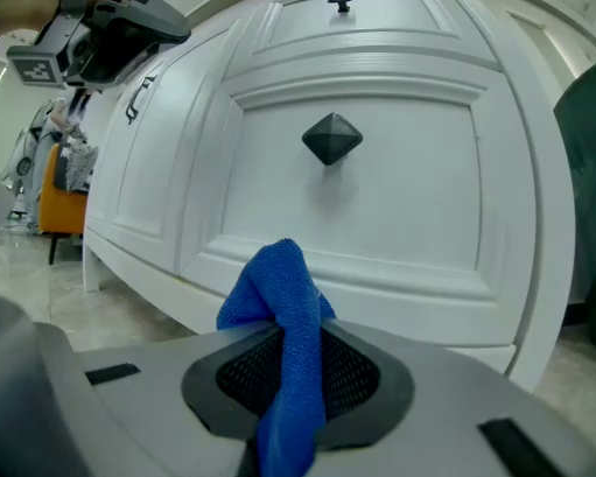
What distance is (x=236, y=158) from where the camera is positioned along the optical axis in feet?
0.473

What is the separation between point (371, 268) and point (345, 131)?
87 millimetres

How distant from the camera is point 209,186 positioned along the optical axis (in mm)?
148

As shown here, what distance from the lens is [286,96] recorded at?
126 mm

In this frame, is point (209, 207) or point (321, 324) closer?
point (321, 324)

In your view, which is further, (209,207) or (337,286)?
(209,207)

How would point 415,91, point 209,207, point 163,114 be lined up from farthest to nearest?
point 163,114 → point 209,207 → point 415,91

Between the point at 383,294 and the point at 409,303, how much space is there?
0.018 meters

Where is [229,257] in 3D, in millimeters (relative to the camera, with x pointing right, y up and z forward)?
(-56, -15, 138)

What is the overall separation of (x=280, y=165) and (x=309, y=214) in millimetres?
46

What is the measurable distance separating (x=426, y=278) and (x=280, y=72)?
0.675ft

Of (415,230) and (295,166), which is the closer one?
(415,230)

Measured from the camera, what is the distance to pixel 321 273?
113mm

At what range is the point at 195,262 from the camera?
0.151 m

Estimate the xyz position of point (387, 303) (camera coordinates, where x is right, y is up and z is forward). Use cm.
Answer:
(5.5, -4.0, 9.8)

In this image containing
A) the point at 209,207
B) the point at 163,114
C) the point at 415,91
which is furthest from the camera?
the point at 163,114

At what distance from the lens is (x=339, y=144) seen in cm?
9.6

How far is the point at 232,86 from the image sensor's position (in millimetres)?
146

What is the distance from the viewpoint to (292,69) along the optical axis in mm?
122

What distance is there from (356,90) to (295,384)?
0.668ft

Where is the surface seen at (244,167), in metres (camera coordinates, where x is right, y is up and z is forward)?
(-0.046, 0.061, 0.141)

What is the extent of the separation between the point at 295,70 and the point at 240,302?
196 millimetres

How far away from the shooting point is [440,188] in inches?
3.60
